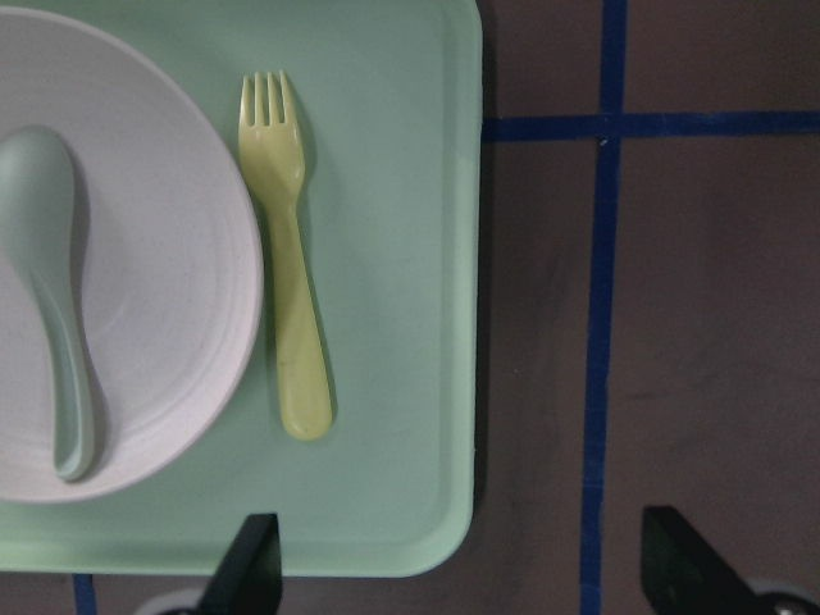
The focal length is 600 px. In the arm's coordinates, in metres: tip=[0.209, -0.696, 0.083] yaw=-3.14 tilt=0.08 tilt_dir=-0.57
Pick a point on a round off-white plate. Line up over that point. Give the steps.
Round off-white plate: at (167, 262)
Going straight down, the gripper lands at: (457, 427)
Error right in the picture ≈ -0.123 m
Error up in the picture ≈ 0.075 m
Picture right, in the arm's axes = (cos(yaw), sin(yaw)) = (cos(-3.14), sin(-3.14)) = (-1.000, -0.002)
Picture up, in the arm's axes = (-sin(yaw), cos(yaw)) = (0.002, -1.000)
Move = error right * picture right + error up * picture up = -0.123 * (-1.000, -0.002) + 0.075 * (0.002, -1.000) = (0.123, -0.075) m
New position = tip + move = (0.209, -0.696) + (0.123, -0.075) = (0.332, -0.771) m
Distance to move = sqrt(0.123^2 + (-0.075)^2) = 0.144 m
Lined up already (within 0.02 m)? 0.144 >= 0.02, so no
